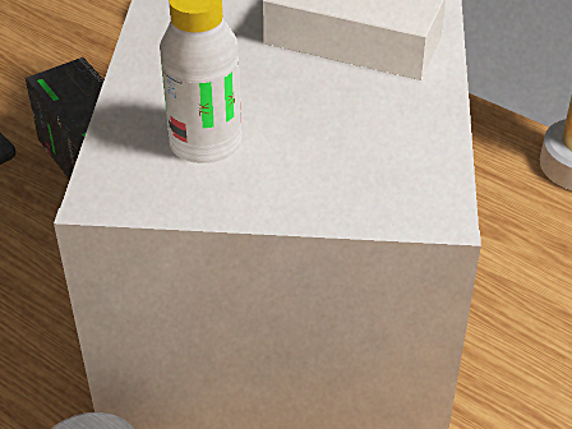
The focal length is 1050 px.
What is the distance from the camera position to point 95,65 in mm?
1109

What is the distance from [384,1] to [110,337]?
0.947ft

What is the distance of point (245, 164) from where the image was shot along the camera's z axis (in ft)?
2.132

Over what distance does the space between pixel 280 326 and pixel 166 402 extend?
119mm

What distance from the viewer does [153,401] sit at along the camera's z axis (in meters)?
0.733

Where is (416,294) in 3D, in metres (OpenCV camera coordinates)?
(0.079, 0.048, 0.633)

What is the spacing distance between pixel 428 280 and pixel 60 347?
0.353 meters

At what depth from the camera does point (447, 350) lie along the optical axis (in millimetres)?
670

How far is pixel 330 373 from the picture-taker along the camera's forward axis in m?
0.696

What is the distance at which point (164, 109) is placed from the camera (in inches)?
27.06

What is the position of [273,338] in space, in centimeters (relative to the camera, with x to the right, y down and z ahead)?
(-0.7, 7.9, 67.5)

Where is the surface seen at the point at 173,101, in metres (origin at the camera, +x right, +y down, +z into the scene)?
(-0.067, -0.067, 0.623)

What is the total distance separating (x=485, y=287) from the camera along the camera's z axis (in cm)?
89.0

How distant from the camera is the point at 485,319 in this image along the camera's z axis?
2.839 feet

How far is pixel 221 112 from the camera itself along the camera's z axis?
2.054 ft
